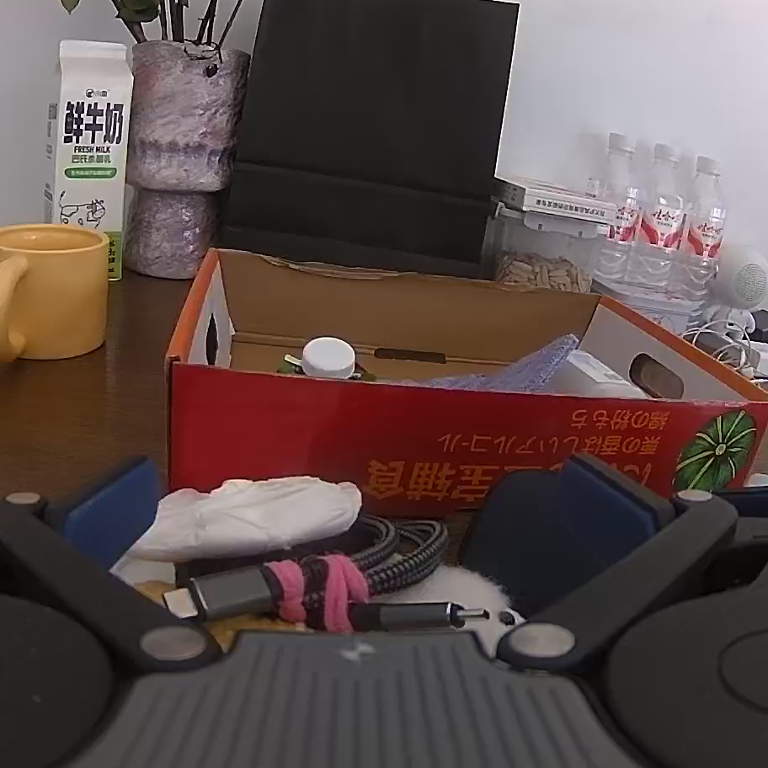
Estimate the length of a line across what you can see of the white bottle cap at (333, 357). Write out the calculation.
Real span ≈ 3.0 cm
Endpoints: (301, 357), (355, 357)
Span in the image = 355 - 301 = 54 px
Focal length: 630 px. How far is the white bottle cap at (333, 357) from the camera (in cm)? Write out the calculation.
Distance from the camera = focal length * real span / span in the image = 630 * 3.0 / 54 = 35.0 cm
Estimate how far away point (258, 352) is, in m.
0.47
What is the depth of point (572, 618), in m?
0.06
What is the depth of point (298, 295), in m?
0.48
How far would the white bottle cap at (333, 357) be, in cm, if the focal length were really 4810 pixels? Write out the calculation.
Distance from the camera = focal length * real span / span in the image = 4810 * 3.0 / 54 = 267.2 cm
